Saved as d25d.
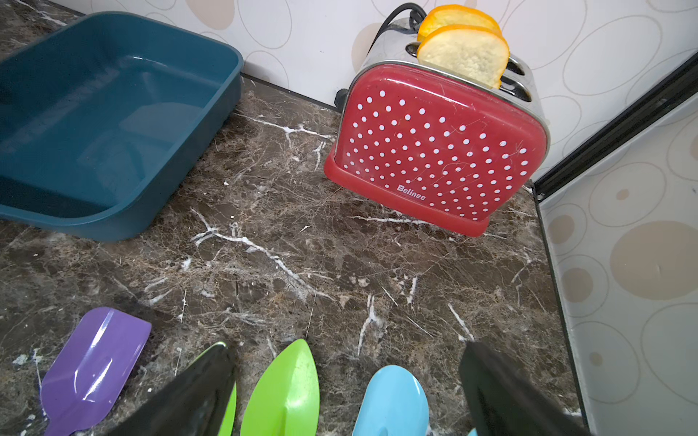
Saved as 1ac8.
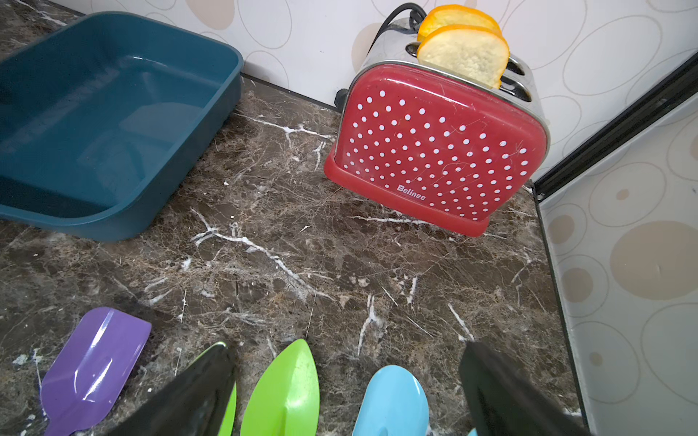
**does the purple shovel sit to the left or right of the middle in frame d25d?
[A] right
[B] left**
[B] left

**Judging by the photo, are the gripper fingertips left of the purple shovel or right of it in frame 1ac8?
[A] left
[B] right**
[B] right

